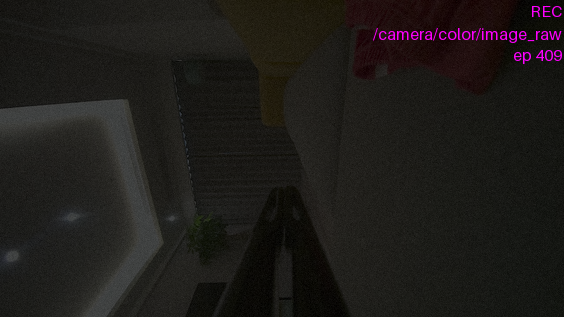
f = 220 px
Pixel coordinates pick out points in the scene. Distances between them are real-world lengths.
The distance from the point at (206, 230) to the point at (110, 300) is 1.40 meters.
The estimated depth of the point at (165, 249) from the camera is 3.49 meters.
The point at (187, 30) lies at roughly 1.76 meters from the camera.
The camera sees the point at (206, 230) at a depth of 3.41 meters.
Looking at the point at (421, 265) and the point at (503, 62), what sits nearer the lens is the point at (503, 62).
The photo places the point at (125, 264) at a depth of 2.74 meters.
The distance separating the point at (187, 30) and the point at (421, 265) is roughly 2.22 meters.
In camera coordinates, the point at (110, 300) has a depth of 2.31 meters.
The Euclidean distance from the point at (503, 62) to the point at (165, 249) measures 4.13 meters.
